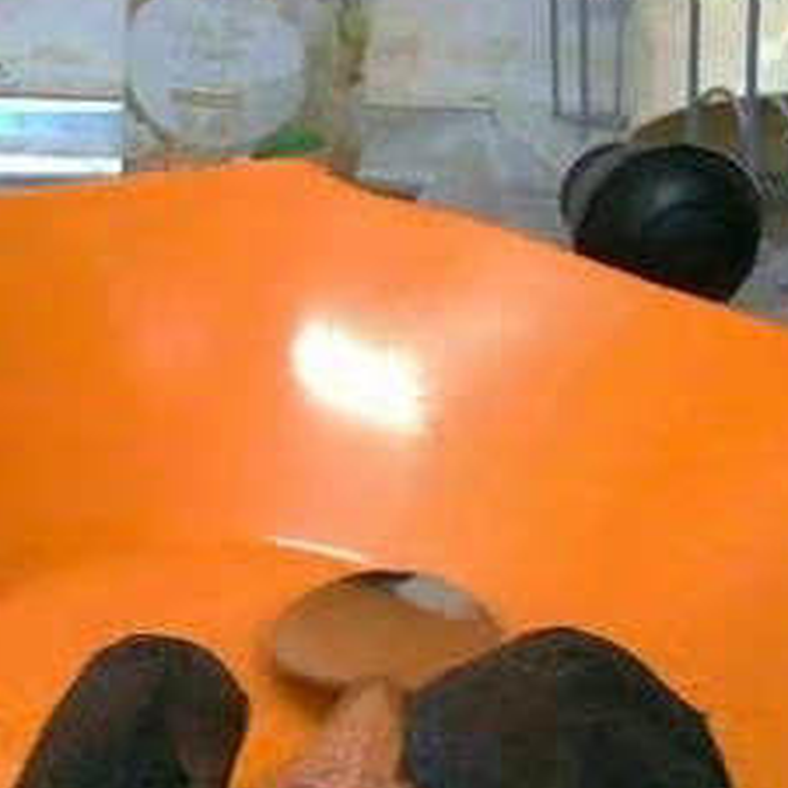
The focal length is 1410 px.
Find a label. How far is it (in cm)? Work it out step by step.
Location: (215, 57)
Edge pixels: (151, 0), (276, 132)
Span in the image = sqrt((276 - 151)^2 + (132 - 0)^2) = 182 px
Physical span: about 5.8 cm
Depth = focal length * physical span / span in the image = 1410 * 5.8 / 182 = 44.9 cm
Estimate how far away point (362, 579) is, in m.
0.242
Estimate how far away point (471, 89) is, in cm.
56.6
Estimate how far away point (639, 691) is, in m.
0.087
